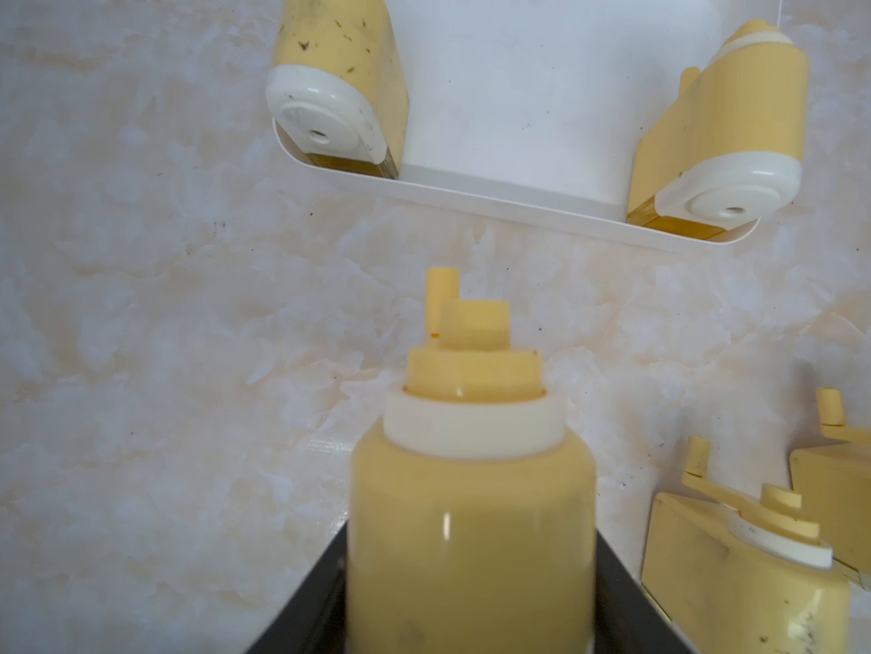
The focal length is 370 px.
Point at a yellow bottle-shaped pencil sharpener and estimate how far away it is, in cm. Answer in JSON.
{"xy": [742, 580], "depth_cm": 15.1}
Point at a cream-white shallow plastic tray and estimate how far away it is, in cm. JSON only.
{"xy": [542, 85], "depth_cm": 23.9}
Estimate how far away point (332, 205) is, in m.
0.232
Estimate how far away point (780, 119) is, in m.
0.152
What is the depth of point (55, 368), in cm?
21.8
